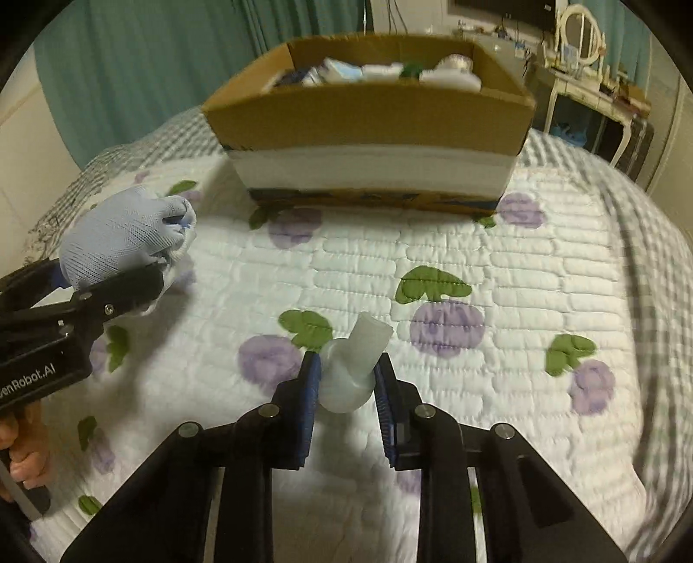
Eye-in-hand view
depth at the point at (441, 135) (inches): 5.2
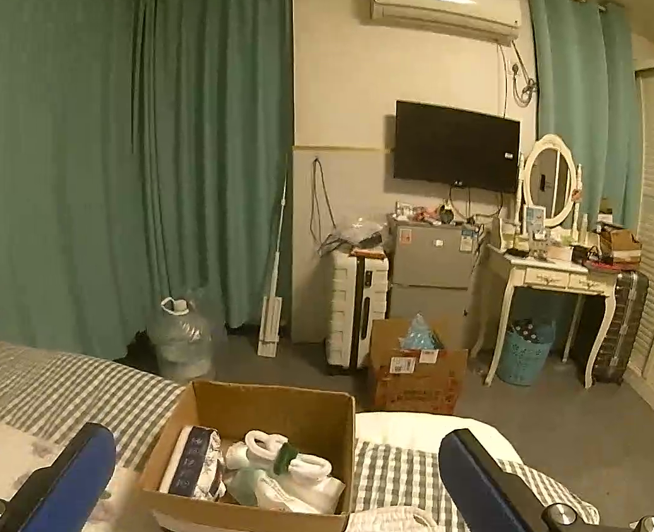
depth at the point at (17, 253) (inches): 45.6
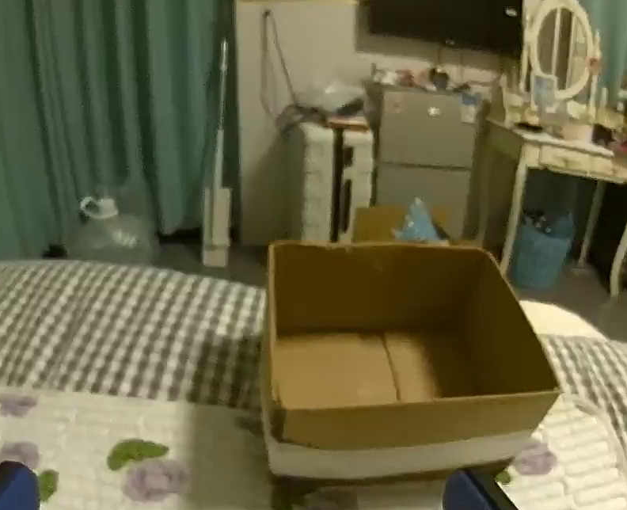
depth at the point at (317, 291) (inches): 19.0
